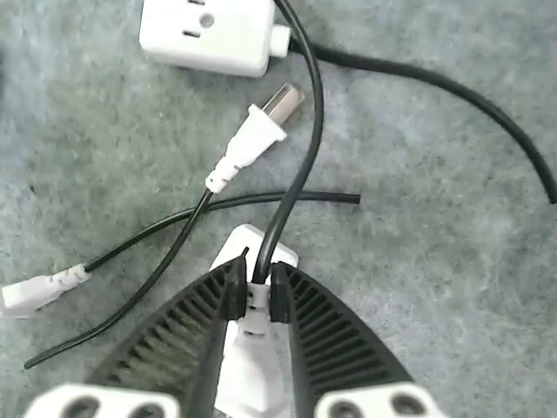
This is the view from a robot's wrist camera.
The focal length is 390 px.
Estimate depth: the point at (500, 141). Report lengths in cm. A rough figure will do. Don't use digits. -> sixteen centimetres
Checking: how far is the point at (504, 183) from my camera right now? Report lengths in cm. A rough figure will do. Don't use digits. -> sixteen centimetres
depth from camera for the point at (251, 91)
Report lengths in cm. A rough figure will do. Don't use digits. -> seventeen centimetres
